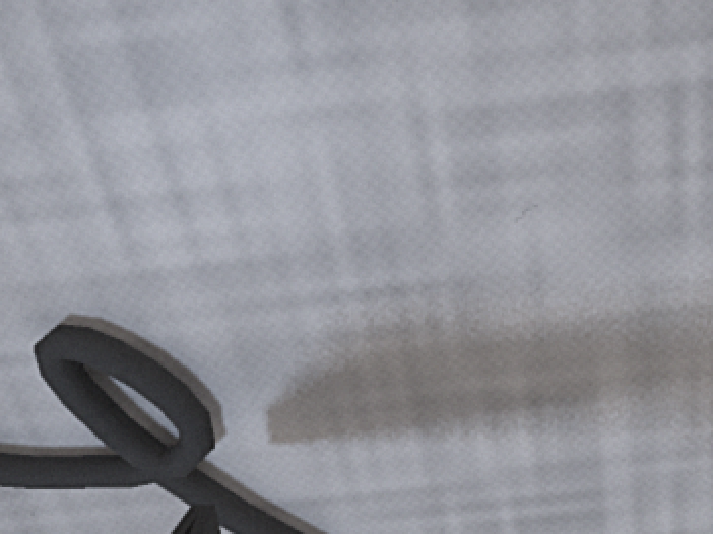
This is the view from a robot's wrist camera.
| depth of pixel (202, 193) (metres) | 0.113 |
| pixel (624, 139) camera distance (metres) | 0.100 |
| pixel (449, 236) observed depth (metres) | 0.111 |
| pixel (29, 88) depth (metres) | 0.109 |
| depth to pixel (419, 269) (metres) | 0.114 |
